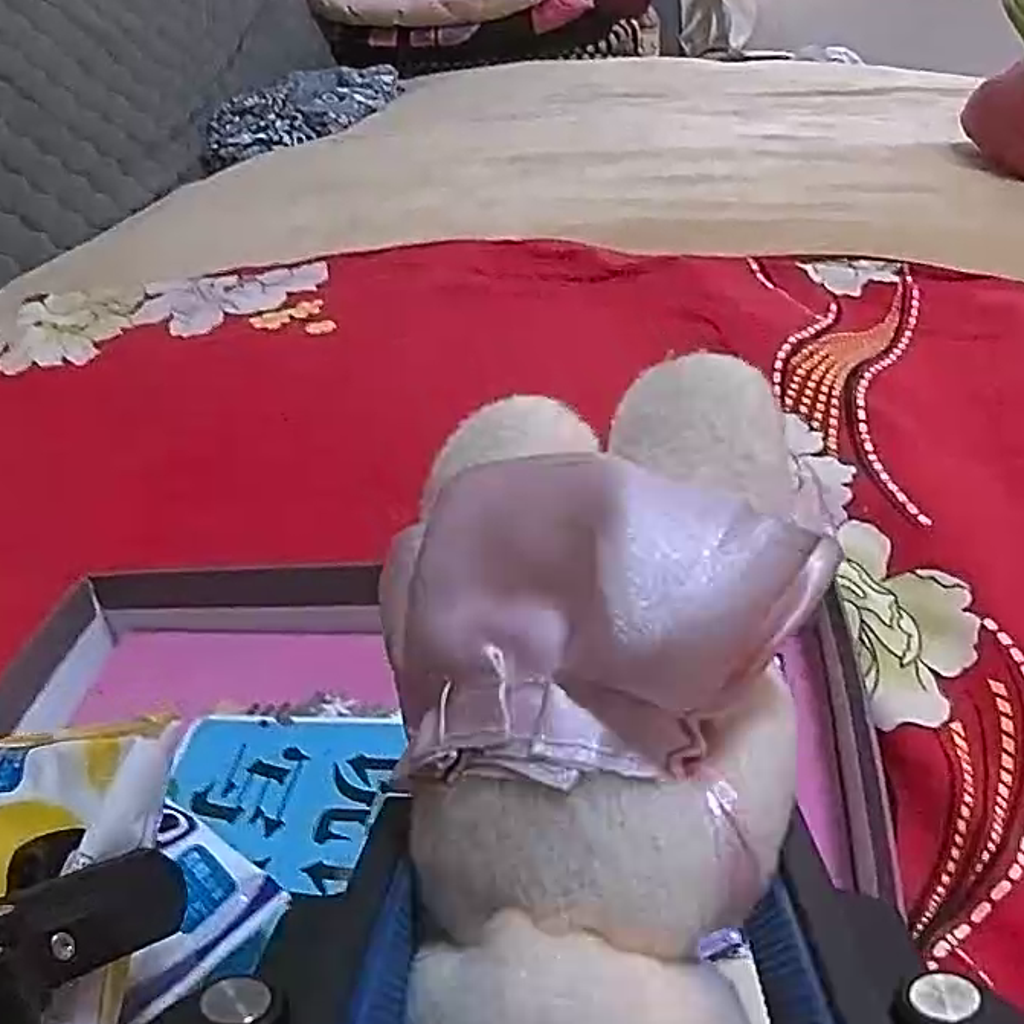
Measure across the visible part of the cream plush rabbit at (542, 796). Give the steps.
Physical span ≈ 4.1 cm
Opposite edges: (408, 782), (787, 824)
Apparent span = sqrt((787 - 408)^2 + (824 - 782)^2) = 381 px
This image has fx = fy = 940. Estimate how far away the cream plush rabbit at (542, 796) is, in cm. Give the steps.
Distance = focal length * physical span / apparent span = 940 * 4.1 / 381 = 10.1 cm
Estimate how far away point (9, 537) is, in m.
0.412
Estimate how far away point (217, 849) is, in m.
0.240
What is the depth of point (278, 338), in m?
0.547
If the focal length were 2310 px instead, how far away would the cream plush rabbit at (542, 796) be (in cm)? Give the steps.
Distance = focal length * physical span / apparent span = 2310 * 4.1 / 381 = 24.9 cm
